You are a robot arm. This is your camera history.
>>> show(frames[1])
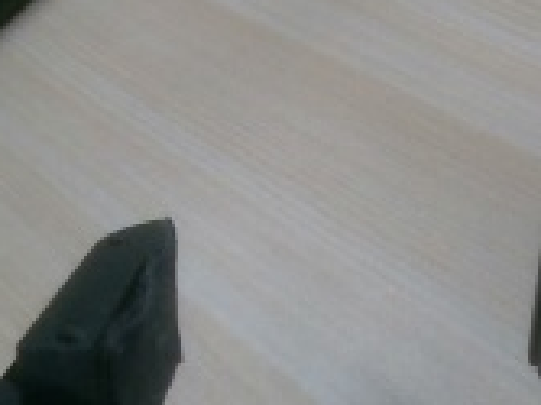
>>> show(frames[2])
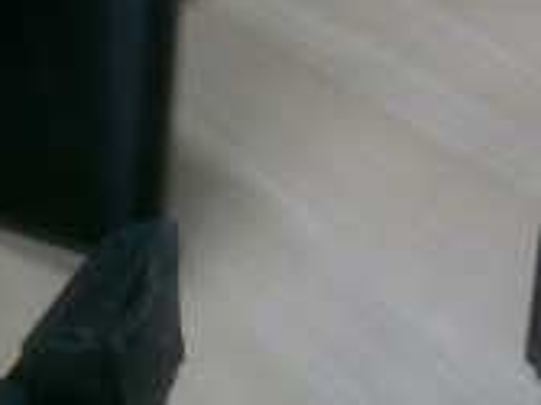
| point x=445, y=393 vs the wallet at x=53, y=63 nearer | point x=445, y=393 |
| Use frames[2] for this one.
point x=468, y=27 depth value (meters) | 0.24 |
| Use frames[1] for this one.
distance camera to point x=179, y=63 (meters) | 0.21 |
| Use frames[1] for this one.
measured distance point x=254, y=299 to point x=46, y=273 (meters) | 0.05 |
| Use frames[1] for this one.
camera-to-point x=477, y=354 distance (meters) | 0.14 |
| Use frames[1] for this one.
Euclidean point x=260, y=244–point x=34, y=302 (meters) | 0.06 |
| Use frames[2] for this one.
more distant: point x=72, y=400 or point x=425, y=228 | point x=425, y=228 |
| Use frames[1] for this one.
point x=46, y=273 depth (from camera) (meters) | 0.18 |
